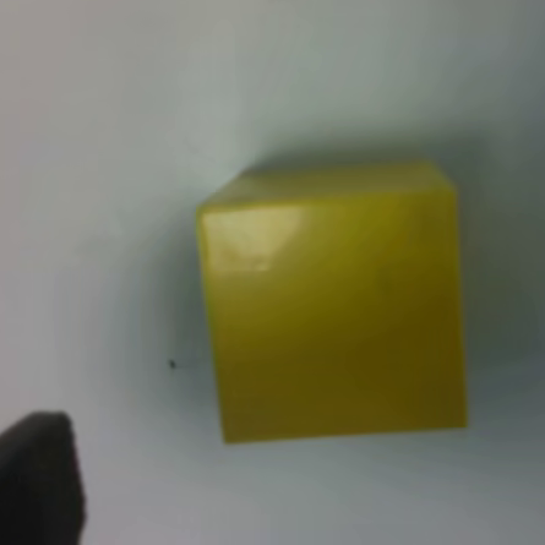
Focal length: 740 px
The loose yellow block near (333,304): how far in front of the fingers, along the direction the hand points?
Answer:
6 mm
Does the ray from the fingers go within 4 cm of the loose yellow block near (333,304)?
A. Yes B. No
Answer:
A
